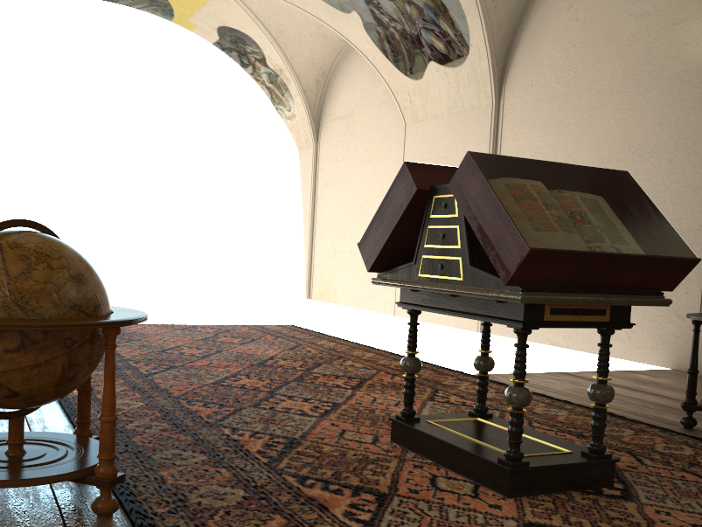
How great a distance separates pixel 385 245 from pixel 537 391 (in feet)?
12.2

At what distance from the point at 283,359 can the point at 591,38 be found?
284 inches

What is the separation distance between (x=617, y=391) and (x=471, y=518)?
504 cm

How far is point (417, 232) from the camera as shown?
5289 mm

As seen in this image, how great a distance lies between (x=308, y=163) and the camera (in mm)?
21651

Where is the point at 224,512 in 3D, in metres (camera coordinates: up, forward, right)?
(-1.25, 3.81, -0.63)

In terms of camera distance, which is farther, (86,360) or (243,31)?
(243,31)

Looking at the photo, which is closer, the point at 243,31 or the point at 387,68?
the point at 387,68

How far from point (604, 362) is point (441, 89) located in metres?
11.6

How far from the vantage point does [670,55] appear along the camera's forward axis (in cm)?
1103

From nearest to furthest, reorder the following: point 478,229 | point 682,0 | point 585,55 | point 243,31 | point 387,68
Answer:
point 478,229
point 682,0
point 585,55
point 387,68
point 243,31

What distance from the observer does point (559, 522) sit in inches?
157

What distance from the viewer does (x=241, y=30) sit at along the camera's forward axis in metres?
19.8

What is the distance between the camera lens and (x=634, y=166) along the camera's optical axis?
11.5 metres

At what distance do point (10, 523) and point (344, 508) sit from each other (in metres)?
1.63

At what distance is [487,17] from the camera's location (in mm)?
13625

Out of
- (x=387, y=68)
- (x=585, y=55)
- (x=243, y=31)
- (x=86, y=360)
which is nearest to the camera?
(x=86, y=360)

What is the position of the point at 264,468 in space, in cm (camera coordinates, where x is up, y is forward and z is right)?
(-125, 465, -53)

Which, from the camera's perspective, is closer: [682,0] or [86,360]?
[86,360]

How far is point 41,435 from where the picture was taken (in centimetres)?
427

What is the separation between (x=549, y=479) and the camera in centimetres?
446

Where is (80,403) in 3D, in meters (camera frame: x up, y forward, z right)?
(-0.80, 4.38, -1.56)

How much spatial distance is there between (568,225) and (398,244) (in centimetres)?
136
